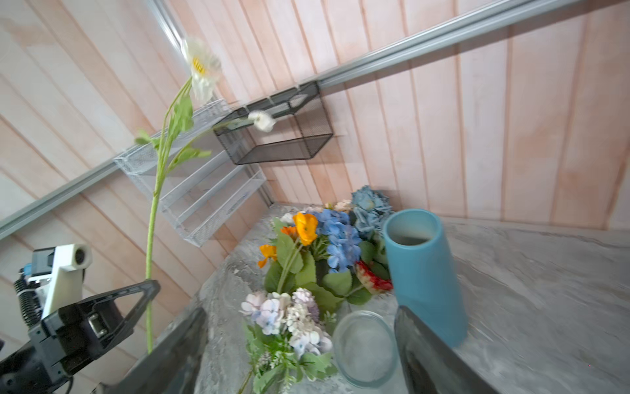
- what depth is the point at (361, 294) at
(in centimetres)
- I'd say 46.7 centimetres.
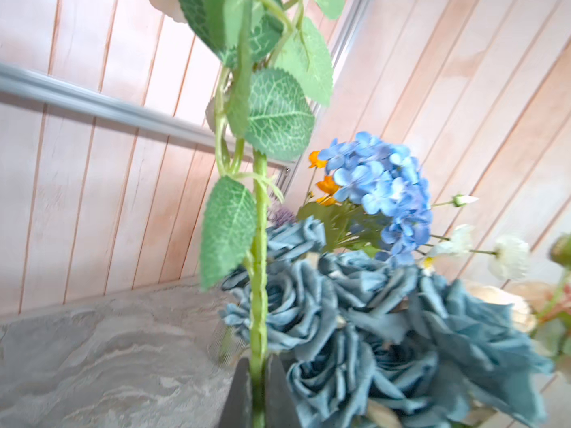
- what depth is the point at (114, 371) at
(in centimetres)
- I'd say 43.1 centimetres.
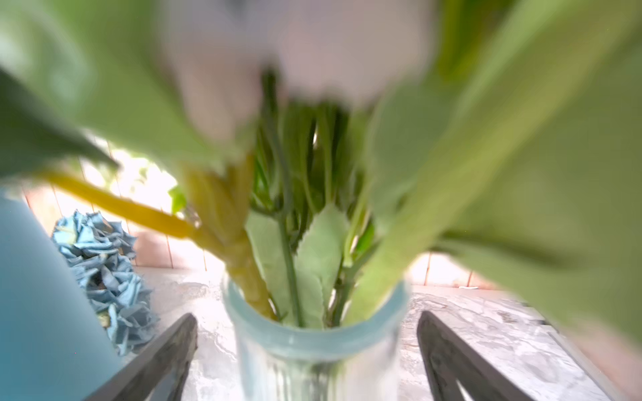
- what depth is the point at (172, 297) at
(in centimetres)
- I'd say 34.2 centimetres.
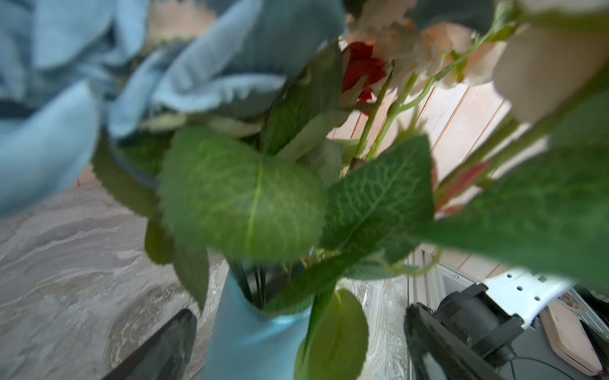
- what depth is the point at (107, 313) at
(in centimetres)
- I'd say 29.0 centimetres.
